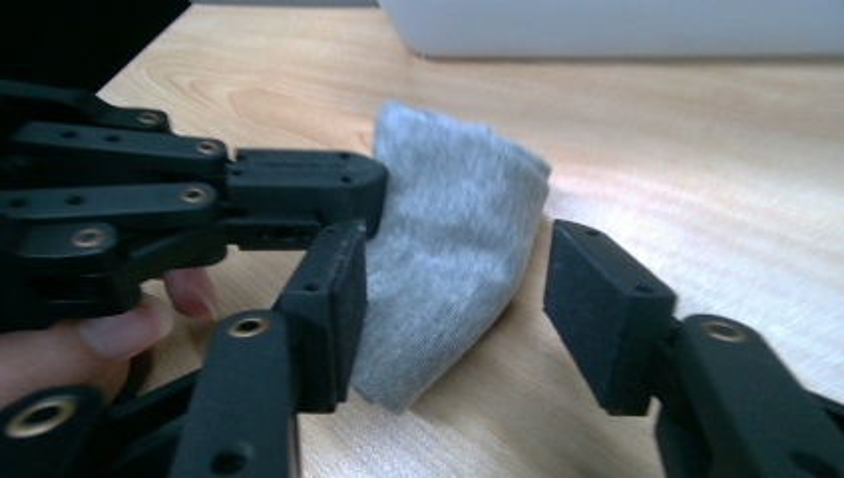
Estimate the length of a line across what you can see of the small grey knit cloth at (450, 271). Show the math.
Real size ≈ 6.3 cm
Edge pixels: (441, 375), (464, 123)
Size in pixels = √((464 − 441)² + (375 − 123)²) = 253 px
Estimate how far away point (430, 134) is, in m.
0.098
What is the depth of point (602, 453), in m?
0.100
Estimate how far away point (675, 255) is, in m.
0.117
